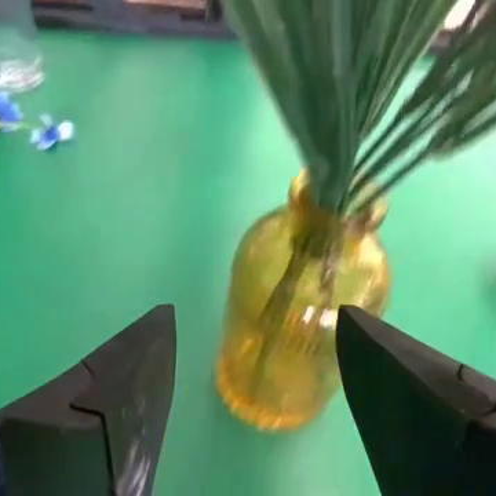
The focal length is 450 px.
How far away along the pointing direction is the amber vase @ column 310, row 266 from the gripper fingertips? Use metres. Estimated 0.056 m.
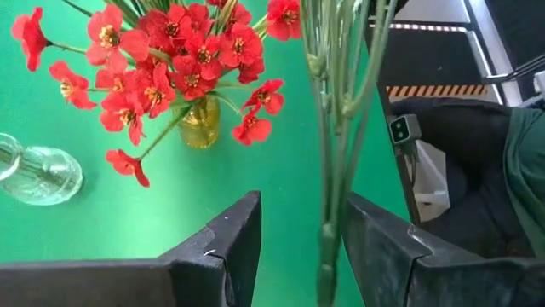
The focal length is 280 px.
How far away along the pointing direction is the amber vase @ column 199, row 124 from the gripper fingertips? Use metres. Estimated 0.263 m.
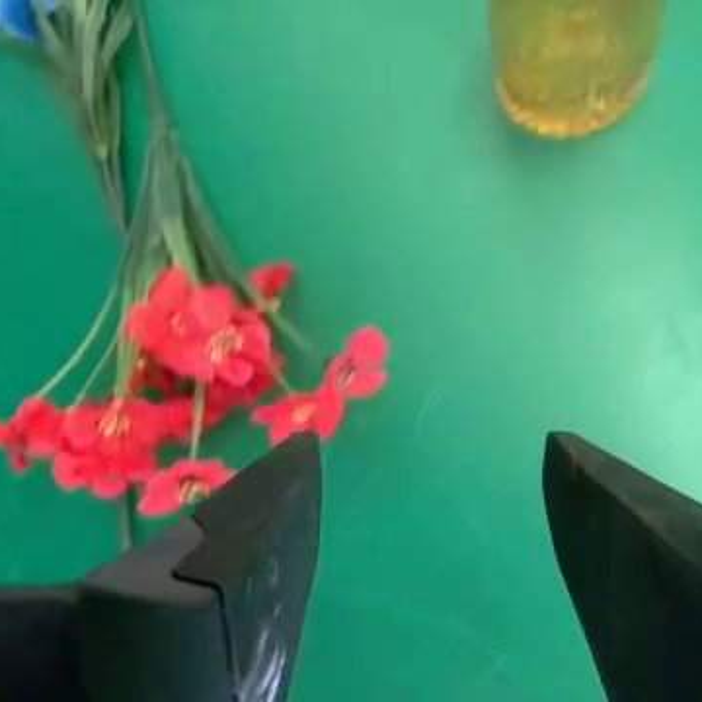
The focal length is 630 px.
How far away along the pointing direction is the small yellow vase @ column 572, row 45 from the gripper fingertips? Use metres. Estimated 0.141 m.
